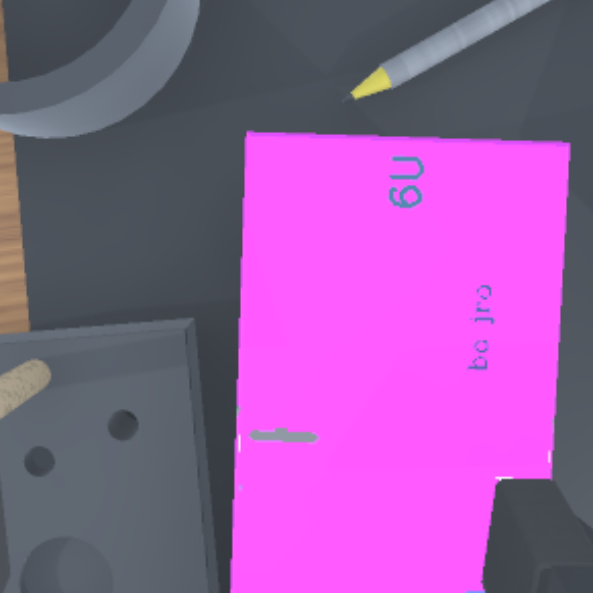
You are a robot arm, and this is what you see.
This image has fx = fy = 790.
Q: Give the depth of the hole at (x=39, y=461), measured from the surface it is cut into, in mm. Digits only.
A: 7
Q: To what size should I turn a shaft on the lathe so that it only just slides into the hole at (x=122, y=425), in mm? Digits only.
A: 9
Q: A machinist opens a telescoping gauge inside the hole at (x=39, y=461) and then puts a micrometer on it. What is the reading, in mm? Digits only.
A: 9
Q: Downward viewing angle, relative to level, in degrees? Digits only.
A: 85
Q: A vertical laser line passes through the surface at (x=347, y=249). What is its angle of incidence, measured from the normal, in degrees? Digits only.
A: 0
